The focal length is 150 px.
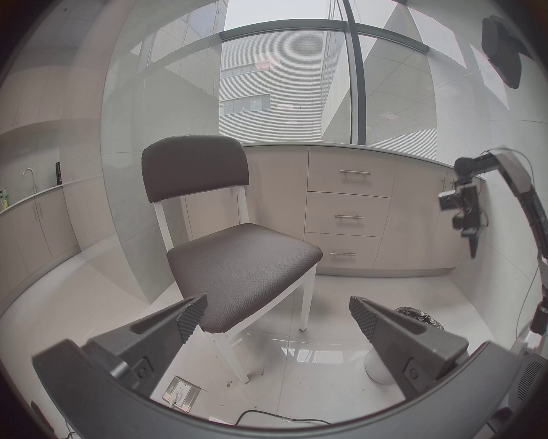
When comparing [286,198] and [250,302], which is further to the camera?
[286,198]

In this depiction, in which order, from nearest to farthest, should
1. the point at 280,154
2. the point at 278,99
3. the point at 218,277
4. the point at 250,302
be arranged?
the point at 250,302 < the point at 218,277 < the point at 280,154 < the point at 278,99

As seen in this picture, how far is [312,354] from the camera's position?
485 mm

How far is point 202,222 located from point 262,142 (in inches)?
23.82

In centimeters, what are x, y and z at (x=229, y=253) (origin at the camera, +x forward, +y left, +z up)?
(42.2, 12.7, -9.6)

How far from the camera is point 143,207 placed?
0.65 m

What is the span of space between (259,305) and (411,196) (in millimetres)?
894

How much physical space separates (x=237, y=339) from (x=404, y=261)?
1.04m

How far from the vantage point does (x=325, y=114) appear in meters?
1.03

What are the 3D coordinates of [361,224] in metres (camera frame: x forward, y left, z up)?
(0.756, -0.469, -0.026)

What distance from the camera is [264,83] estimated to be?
1.03 m

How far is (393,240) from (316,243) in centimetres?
46.0

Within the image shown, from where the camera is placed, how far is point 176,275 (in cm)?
33.9

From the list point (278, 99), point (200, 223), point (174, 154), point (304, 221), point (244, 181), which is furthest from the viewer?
point (278, 99)

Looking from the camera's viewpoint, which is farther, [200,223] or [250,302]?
[200,223]

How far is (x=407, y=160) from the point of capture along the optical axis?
591 mm

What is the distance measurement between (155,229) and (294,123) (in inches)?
48.31

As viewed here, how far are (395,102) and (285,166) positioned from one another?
1.14 meters

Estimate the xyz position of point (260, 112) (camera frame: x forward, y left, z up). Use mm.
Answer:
(1122, 116, 894)

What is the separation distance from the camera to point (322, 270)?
953 millimetres

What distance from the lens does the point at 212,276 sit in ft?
1.06

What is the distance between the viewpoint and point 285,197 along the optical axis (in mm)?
791

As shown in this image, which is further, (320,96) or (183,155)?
(320,96)
